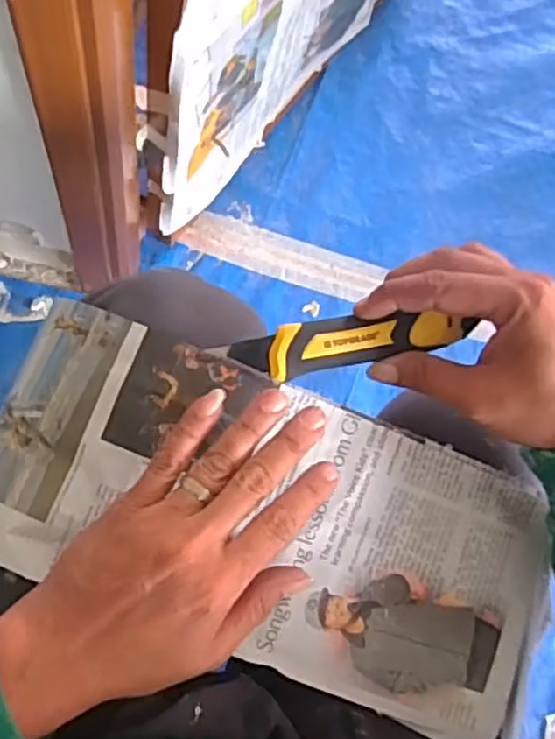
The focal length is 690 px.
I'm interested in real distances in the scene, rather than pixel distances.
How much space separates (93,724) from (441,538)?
0.763 ft

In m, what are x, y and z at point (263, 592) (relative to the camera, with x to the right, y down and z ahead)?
(-0.008, 0.118, 0.359)

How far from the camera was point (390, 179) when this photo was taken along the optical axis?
3.113 feet

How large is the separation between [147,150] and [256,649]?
0.495 m

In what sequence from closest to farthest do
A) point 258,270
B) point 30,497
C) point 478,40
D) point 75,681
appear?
1. point 75,681
2. point 30,497
3. point 258,270
4. point 478,40

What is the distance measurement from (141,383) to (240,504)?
0.307ft

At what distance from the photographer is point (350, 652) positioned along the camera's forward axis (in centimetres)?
39.6

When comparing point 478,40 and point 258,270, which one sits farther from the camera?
point 478,40

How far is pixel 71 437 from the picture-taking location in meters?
0.383

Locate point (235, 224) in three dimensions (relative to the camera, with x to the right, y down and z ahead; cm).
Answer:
(-5.6, -18.6, 89.2)

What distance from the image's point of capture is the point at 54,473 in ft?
1.248

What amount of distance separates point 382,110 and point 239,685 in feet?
2.608

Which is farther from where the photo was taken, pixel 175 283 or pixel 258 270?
pixel 258 270

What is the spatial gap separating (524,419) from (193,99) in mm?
396

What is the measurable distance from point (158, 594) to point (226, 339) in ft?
0.486

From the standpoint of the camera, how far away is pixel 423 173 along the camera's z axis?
37.70 inches

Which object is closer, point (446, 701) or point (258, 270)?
point (446, 701)

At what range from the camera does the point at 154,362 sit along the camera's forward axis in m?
0.385

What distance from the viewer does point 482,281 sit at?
1.205 feet

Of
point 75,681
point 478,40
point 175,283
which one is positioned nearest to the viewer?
point 75,681

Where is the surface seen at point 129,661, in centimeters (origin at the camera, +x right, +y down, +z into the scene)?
(-7.0, 13.7, 31.5)

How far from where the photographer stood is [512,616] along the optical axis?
422 millimetres

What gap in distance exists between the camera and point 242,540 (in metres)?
0.335
